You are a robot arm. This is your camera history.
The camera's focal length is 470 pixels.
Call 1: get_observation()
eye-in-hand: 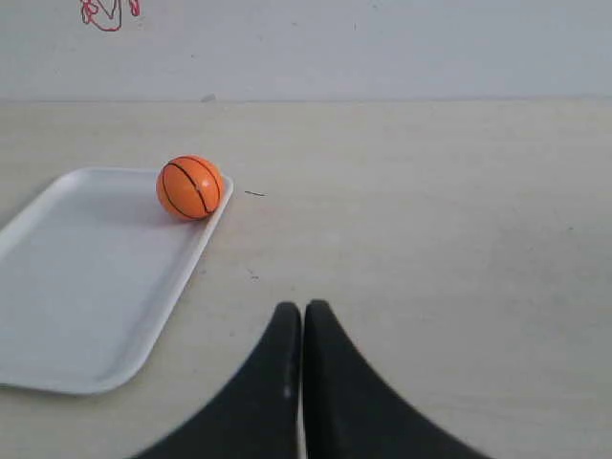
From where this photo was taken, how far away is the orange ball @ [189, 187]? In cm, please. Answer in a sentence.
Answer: The distance between the camera and the orange ball @ [189, 187] comes out to 41.2 centimeters.
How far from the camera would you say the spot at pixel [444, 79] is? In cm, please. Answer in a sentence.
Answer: Measured from the camera, the spot at pixel [444, 79] is 64.4 centimeters away.
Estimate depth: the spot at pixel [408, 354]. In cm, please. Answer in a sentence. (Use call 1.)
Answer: Looking through the camera, the spot at pixel [408, 354] is about 31.8 centimeters away.
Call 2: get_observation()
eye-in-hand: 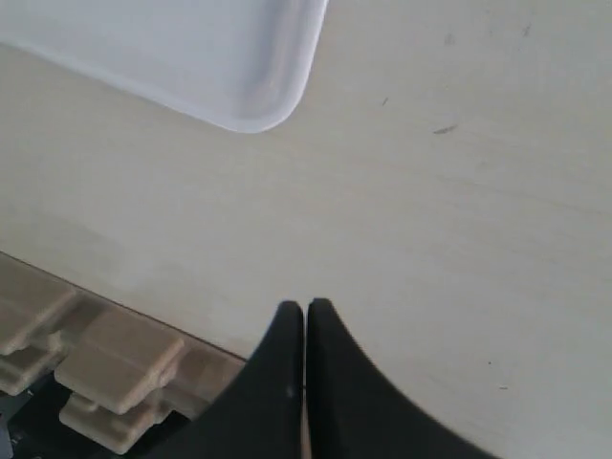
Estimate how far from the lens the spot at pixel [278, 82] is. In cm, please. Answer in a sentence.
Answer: The spot at pixel [278, 82] lies at roughly 21.0 centimeters from the camera.
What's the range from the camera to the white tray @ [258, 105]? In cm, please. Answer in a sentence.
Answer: The white tray @ [258, 105] has a depth from the camera of 21.5 centimeters.
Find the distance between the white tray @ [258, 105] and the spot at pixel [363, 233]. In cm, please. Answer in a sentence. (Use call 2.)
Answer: Going straight from the white tray @ [258, 105] to the spot at pixel [363, 233] covers 7.8 centimeters.
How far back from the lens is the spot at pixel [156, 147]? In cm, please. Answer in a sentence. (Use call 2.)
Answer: The distance between the camera and the spot at pixel [156, 147] comes out to 25.0 centimeters.
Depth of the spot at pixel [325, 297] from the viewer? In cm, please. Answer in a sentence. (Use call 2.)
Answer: The camera depth at the spot at pixel [325, 297] is 25.0 centimeters.
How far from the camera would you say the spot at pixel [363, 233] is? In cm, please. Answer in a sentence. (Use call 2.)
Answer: The estimated depth of the spot at pixel [363, 233] from the camera is 22.7 centimeters.
